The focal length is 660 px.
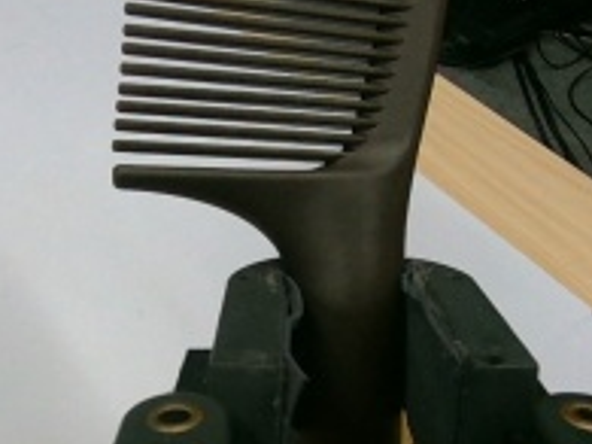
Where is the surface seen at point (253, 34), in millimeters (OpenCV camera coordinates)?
(-6, -24, 89)

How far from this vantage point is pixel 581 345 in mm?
258

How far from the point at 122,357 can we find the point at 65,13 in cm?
23.9

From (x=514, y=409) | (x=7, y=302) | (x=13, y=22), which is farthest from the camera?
(x=13, y=22)

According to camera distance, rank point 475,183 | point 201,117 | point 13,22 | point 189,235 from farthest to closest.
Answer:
point 13,22 > point 475,183 > point 189,235 > point 201,117

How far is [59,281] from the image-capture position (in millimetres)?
258

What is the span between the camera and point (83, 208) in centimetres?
28.7

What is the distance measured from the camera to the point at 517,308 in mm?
269

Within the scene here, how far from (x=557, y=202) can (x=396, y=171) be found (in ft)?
0.944

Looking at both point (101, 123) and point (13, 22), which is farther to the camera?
point (13, 22)

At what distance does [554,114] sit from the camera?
1.459 m

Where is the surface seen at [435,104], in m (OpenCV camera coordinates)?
(0.082, -0.068, 0.393)

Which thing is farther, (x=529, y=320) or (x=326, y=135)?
(x=529, y=320)

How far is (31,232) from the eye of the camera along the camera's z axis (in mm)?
275

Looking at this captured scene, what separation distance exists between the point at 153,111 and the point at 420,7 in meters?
0.038

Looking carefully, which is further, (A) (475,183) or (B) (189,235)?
(A) (475,183)

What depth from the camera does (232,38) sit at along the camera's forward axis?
8.9cm

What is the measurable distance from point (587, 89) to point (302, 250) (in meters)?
1.617

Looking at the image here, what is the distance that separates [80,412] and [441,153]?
0.232 m

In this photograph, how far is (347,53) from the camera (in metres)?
0.088

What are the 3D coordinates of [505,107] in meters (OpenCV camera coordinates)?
(0.455, -0.245, 1.461)

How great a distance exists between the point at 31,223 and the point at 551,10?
1.586m

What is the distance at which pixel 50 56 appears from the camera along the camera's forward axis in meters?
0.362
